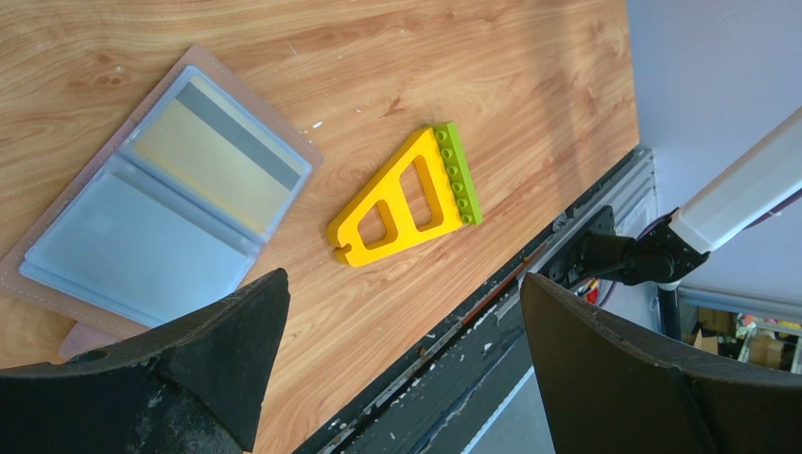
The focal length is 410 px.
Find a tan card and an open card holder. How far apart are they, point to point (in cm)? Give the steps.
Tan card: pixel (213, 161), depth ≈ 23.8 cm
Open card holder: pixel (161, 236), depth ≈ 22.4 cm
Difference in the image plane ≈ 4.9 cm
Depth difference = 23.8 - 22.4 = 1.4 cm
Straight-line distance = √(difference in the image plane² + depth difference²) = √(4.9² + 1.4²) = 5.1 cm
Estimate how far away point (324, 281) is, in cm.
30.8
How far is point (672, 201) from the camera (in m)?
0.763
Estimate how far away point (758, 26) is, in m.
0.554
